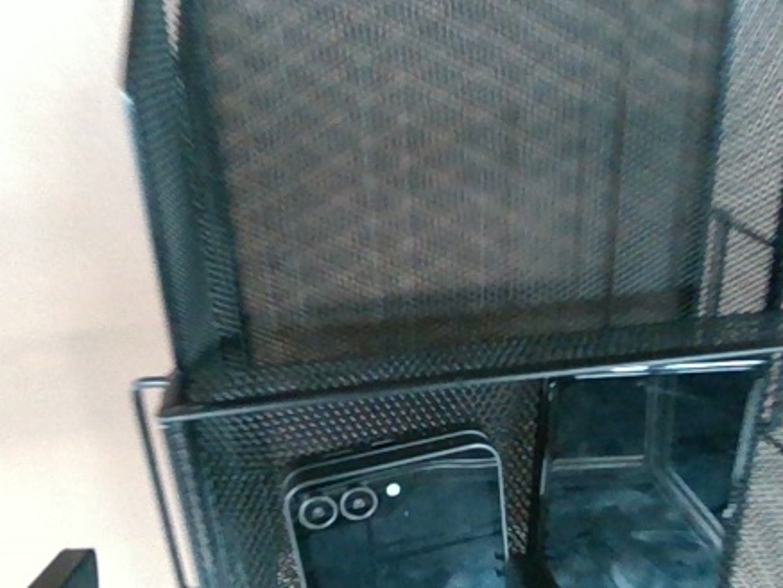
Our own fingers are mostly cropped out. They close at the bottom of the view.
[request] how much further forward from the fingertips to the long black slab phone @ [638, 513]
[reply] 2.9 in along the approach axis.
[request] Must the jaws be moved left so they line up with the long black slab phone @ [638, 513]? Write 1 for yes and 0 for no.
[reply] 0
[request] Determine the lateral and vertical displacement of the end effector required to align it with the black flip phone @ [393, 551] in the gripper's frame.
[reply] It's 1.0 in right and 1.0 in down in the gripper's frame.
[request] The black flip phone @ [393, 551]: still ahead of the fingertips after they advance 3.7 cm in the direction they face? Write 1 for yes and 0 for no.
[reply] 1
